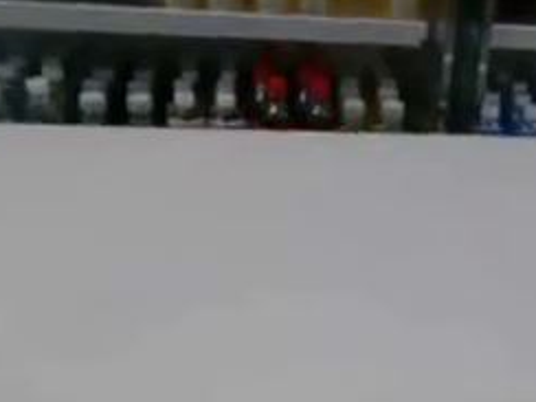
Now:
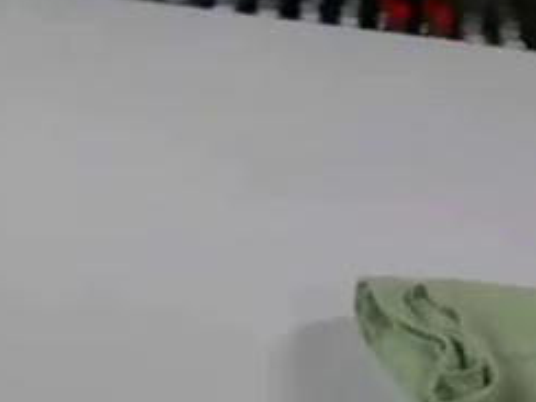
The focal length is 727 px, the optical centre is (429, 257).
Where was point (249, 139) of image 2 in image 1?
[99, 272]
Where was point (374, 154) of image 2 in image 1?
[234, 271]
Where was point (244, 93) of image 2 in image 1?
[94, 217]
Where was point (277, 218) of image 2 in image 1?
[130, 362]
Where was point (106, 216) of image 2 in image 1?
out of view
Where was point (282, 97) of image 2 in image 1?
[135, 217]
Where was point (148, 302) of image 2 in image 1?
out of view
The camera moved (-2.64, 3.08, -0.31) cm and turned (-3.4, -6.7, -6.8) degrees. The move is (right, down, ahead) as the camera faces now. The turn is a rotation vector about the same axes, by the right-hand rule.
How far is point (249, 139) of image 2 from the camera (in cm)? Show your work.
In image 1: (99, 272)
Lens distortion: small
Corrected for the turn = (99, 272) rotated by (3.4, 6.7, 6.8) degrees = (199, 197)
Shift in y = 197 - 139 = 58 px
Pixels from centre = 197 - 257 = -60 px
Depth = (focal length * move down - pixels from centre * move ahead) / shift = (727 * 3.08 - (-60) * (-0.31)) / 58 = (2239.16 - 18.6) / 58 = 2220.56 / 58 = 38.3 cm
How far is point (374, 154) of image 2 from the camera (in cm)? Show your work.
In image 1: (234, 271)
Lens distortion: small
Corrected for the turn = (234, 271) rotated by (3.4, 6.7, 6.8) degrees = (325, 210)
Shift in y = 210 - 154 = 56 px
Pixels from centre = 210 - 257 = -47 px
Depth = (focal length * move down - pixels from centre * move ahead) / shift = (727 * 3.08 - (-47) * (-0.31)) / 56 = (2239.16 - 14.57) / 56 = 2224.59 / 56 = 39.7 cm
